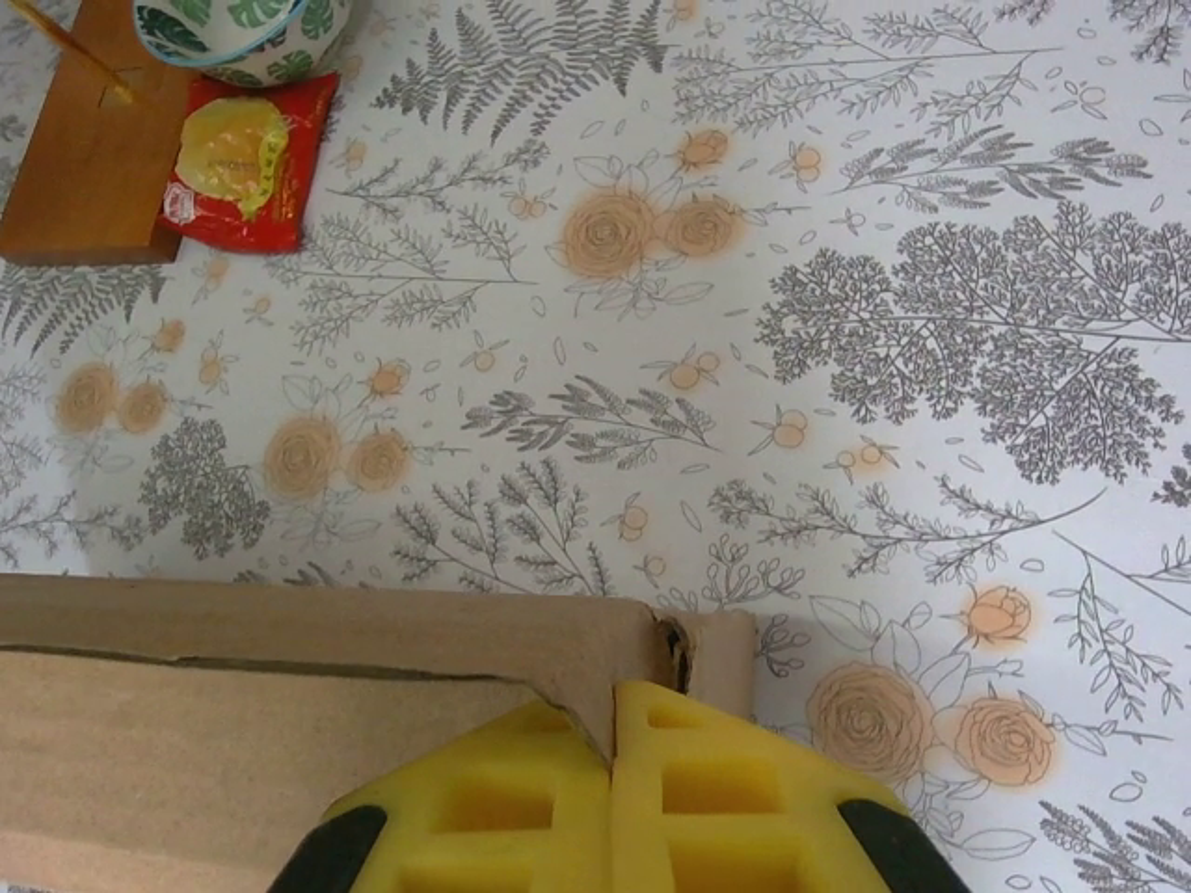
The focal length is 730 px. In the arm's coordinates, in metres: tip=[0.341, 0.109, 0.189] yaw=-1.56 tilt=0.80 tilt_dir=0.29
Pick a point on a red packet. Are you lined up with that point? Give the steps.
Red packet: pixel (237, 159)
Where the gripper would land, going straight down: (738, 698)
Gap right in the image ≈ -0.234 m
Gap up in the image ≈ 0.265 m
Image right, in the arm's axes = (cos(yaw), sin(yaw)) = (cos(-1.56), sin(-1.56)) = (0.011, -1.000)
Image up, in the arm's axes = (-sin(yaw), cos(yaw)) = (1.000, 0.011)
Move = gap right × image right + gap up × image up = -0.234 × (0.011, -1.000) + 0.265 × (1.000, 0.011) = (0.262, 0.237) m
Goal = tip + move = (0.341, 0.109) + (0.262, 0.237) = (0.603, 0.346) m
Distance to move = √(0.262² + 0.237²) = 0.353 m
Lined up (within 0.02 m)? 0.353 ≥ 0.02, so no
